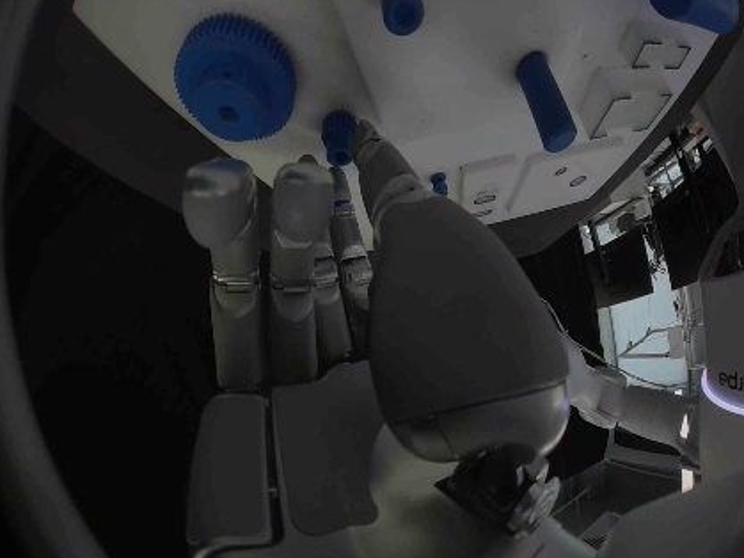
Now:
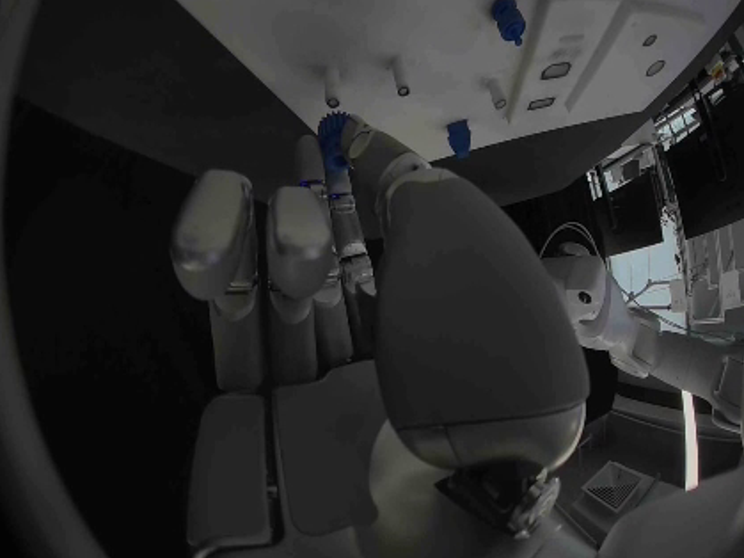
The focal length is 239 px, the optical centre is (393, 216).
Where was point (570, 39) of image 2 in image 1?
[489, 184]
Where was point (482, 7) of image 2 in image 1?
[423, 178]
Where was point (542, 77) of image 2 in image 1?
[475, 202]
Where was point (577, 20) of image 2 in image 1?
[490, 176]
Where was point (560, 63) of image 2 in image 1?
[486, 195]
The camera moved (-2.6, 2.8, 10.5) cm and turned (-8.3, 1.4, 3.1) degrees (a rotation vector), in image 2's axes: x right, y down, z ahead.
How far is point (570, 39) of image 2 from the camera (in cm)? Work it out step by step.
Match in image 1: (489, 184)
Lens distortion: too large to triangulate
Depth ≈ 10.9 cm
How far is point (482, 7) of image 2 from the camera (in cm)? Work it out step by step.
Match in image 1: (423, 178)
Lens distortion: too large to triangulate
Depth ≈ 10.0 cm
